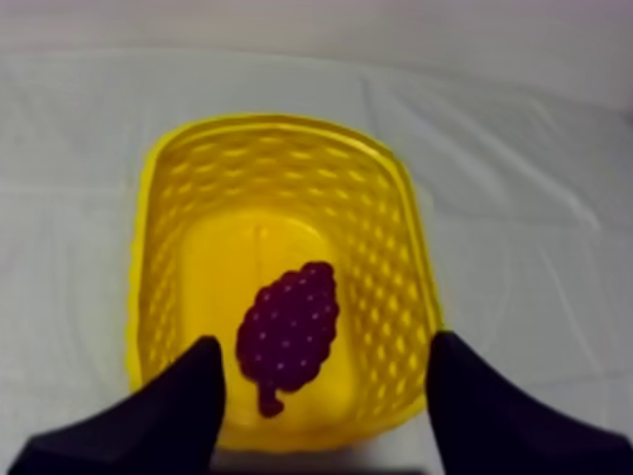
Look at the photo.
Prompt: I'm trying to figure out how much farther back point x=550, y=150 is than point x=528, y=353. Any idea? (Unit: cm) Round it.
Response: 14 cm.

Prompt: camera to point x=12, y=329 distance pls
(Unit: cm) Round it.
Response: 32 cm.

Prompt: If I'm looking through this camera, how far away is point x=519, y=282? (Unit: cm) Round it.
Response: 44 cm.

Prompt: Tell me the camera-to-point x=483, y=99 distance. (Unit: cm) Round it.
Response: 56 cm.

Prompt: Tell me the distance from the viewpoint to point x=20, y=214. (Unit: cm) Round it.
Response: 37 cm.

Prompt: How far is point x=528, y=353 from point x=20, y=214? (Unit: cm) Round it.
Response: 46 cm.

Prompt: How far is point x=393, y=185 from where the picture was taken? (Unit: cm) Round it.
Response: 35 cm.

